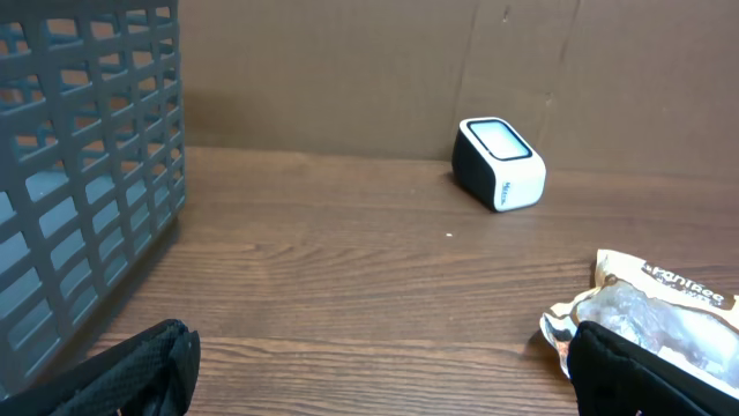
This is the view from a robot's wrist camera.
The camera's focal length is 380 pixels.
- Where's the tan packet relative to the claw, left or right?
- right
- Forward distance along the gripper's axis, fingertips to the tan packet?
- 170 mm
